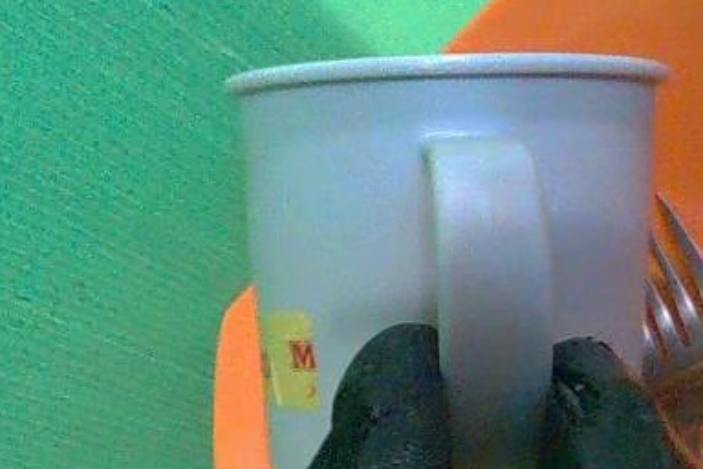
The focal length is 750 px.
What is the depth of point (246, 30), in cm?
16.6
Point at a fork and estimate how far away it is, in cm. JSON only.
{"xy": [700, 358], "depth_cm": 16.2}
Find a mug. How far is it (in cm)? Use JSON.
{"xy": [460, 193], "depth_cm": 8.5}
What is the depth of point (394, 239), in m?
0.096
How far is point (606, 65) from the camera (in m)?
0.100
